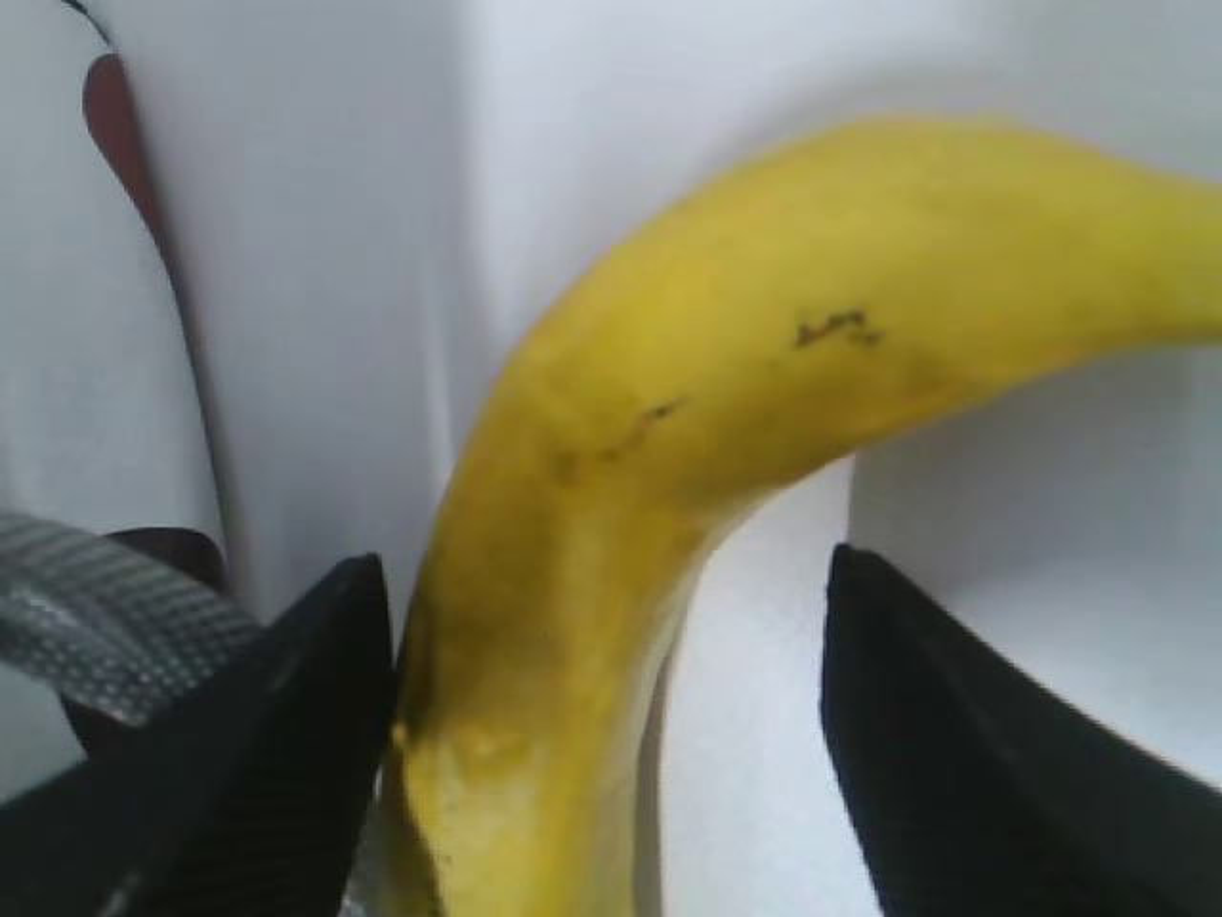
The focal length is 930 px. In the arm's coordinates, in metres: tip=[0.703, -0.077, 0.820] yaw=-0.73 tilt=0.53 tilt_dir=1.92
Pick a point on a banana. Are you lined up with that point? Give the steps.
Banana: pixel (888, 272)
Spot straight below the gripper: (606, 620)
Error right in the picture ≈ 0.034 m
Error up in the picture ≈ 0.045 m
Picture right, in the arm's axes = (cos(yaw), sin(yaw)) = (cos(-0.73), sin(-0.73)) = (0.745, -0.667)
Picture up, in the arm's axes = (-sin(yaw), cos(yaw)) = (0.667, 0.745)
Move = error right · picture right + error up · picture up = 0.034 · (0.745, -0.667) + 0.045 · (0.667, 0.745) = (0.055, 0.011) m
Target = tip + move = (0.703, -0.077) + (0.055, 0.011) = (0.758, -0.066) m
Distance to move = √(0.055² + 0.011²) = 0.056 m
Lined up (within 0.02 m)? 0.056 ≥ 0.02, so no
